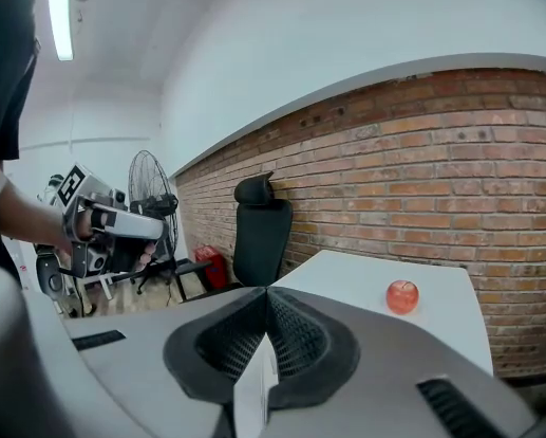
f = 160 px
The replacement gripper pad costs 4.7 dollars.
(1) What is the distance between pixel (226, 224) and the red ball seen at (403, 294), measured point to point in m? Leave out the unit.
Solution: 1.332
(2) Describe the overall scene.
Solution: This is an indoor room seen past a gripper, with a white table in front of a brick wall that has a white section above it. Further back there are an office chair and a standing fan. On the left, a person's arm is next to a handheld device with a black-and-white marker on it.
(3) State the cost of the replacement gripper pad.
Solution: The replacement gripper pad costs 4.7 dollars.
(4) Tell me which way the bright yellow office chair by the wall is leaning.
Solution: The office chair by the wall is black, not bright yellow.
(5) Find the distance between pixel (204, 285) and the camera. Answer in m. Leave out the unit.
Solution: 1.012
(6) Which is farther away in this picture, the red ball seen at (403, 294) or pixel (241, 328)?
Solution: red ball seen at (403, 294)
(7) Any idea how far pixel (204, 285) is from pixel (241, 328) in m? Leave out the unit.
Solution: 1.106
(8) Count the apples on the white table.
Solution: There is one apple on the white table.
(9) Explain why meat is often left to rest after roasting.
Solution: Resting lets the juices settle back through the meat, so less runs out when it is cut.
